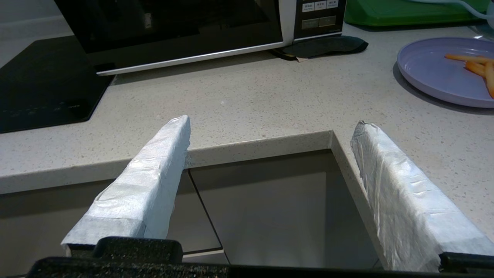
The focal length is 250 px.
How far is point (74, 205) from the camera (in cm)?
42.6
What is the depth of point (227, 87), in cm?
44.6
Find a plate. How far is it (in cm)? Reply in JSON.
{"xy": [438, 75], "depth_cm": 40.0}
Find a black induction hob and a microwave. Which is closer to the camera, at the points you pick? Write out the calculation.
Black induction hob: pixel (52, 86), depth ≈ 54.5 cm
Microwave: pixel (139, 35), depth ≈ 43.5 cm
Comparison: 43.5 < 54.5
Answer: microwave
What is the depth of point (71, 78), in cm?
55.5
